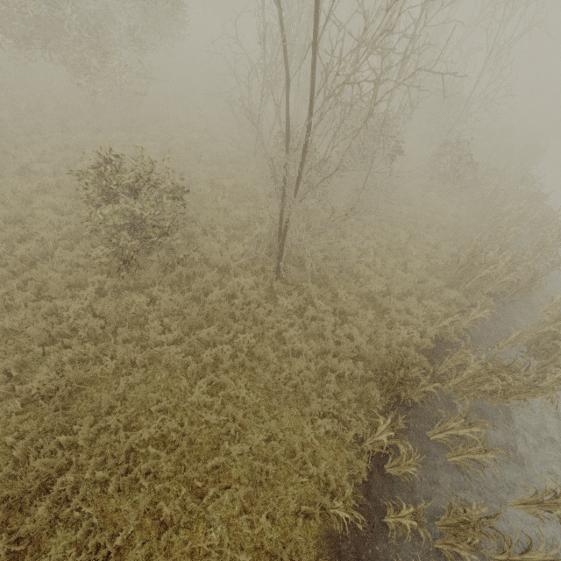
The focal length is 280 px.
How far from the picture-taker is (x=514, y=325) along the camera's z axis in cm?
992

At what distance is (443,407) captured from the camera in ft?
24.1

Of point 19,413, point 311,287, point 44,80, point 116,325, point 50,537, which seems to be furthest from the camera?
point 44,80

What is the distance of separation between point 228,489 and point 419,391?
15.7ft

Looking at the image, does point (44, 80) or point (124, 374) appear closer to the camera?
point (124, 374)

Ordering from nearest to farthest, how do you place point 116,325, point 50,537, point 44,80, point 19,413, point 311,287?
point 50,537 → point 19,413 → point 116,325 → point 311,287 → point 44,80

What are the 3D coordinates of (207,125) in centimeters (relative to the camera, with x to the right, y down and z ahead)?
(-411, -868, 1574)

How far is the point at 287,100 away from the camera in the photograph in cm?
666

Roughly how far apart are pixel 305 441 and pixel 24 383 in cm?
604

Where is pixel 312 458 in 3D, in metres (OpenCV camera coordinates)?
(0.68, 3.77, 5.96)

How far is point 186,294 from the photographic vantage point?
7918 mm

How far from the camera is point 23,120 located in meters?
12.5

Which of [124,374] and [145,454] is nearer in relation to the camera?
[145,454]

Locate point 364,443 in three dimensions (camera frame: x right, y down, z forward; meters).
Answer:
(1.86, 3.62, 6.25)

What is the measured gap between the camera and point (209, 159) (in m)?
13.2

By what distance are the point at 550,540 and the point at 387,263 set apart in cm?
774

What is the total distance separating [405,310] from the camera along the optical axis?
884 cm

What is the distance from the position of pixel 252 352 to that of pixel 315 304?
2469 mm

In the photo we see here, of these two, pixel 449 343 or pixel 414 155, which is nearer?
pixel 449 343

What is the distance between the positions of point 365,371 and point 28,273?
9.36 m

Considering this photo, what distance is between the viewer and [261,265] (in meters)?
9.10

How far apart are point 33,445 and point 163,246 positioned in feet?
19.5

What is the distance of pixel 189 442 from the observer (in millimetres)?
5746
